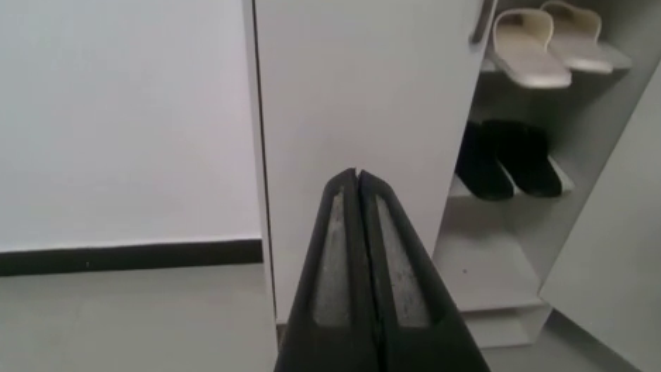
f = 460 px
Tell me if the spot at [92, 28] is beyond 100 centimetres from the camera.
=> No.
The spot at [512, 117] — depth in cm?
=> 83.5 centimetres.
I'd like the distance from the camera to the spot at [113, 290]. Report lengths in cm.
=> 91.9 centimetres.
How much distance separates the camera from the spot at [506, 330] in cm?
=> 88.3 centimetres.
The spot at [568, 300] vs the spot at [658, 174], which is nearer the lens?
=> The spot at [658, 174].
How far away does the spot at [213, 205] sit from the point where this was shot in cm?
=> 89.1 centimetres.
Please give distance of the spot at [92, 28] from the spot at [658, 174]. Report lengths in cm.
=> 78.6 centimetres.
